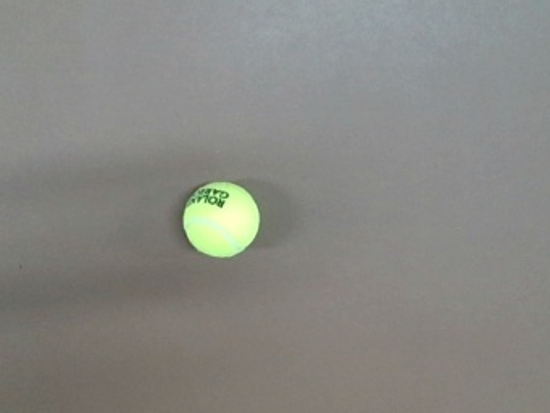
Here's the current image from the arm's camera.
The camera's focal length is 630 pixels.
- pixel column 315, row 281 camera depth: 0.617 m.
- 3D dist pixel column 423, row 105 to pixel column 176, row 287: 0.292 m.
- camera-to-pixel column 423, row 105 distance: 0.583 m.
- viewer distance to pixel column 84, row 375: 0.630 m.
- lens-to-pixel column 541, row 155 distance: 0.597 m.
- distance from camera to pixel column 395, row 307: 0.626 m.
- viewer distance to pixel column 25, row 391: 0.632 m.
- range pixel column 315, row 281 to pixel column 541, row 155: 0.244 m.
